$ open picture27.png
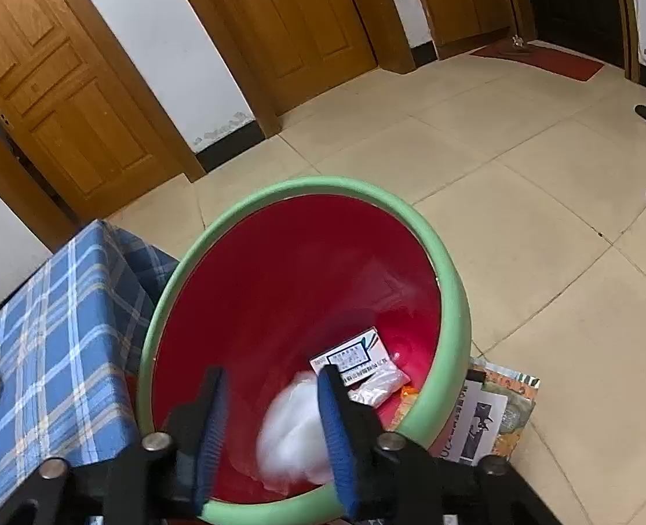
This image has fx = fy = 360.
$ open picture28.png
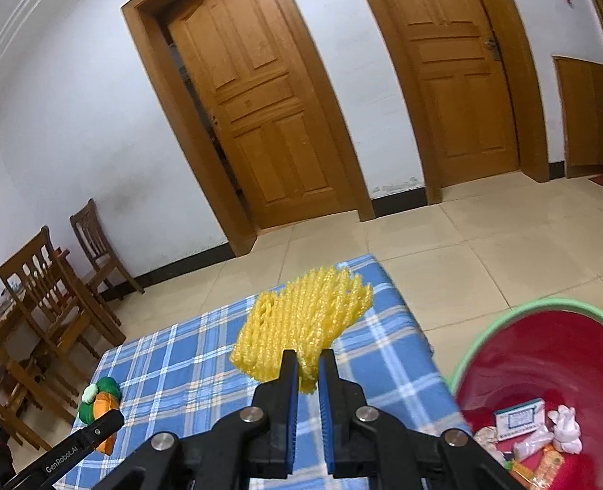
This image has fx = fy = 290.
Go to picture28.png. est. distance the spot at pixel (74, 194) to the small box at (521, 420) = 2.82m.
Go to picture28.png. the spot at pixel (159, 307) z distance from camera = 1.86m.
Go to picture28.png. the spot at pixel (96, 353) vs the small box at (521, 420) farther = The spot at pixel (96, 353).
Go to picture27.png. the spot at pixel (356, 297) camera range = 0.38m.
